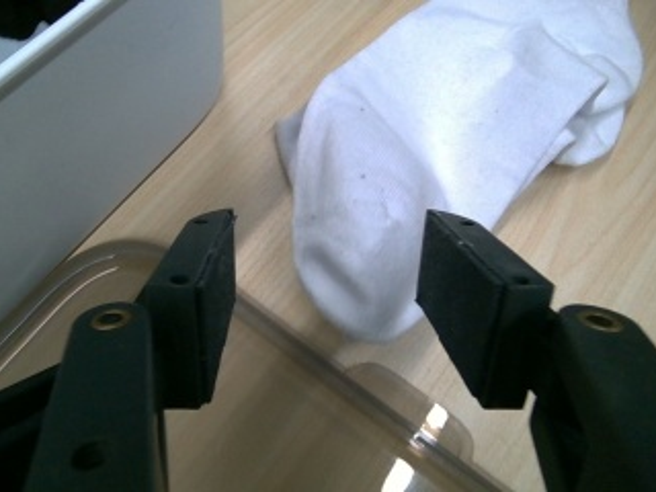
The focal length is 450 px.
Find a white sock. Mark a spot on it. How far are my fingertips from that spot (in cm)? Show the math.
Where the fingertips would meet: at (338, 253), depth ≈ 11.2 cm
White sock: at (484, 95), depth ≈ 16.2 cm
Ahead = object depth − fingertip depth = 16.2 − 11.2 = 5.0 cm
Right of the fingertips ≈ 5.8 cm
Down from the fingertips ≈ -5.7 cm
Total distance = √(ahead² + right² + down²) = √(5.0² + 5.8² + (-5.7)²) = 9.5 cm
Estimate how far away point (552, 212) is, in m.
0.17
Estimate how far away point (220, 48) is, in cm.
15.2
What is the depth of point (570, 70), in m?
0.16
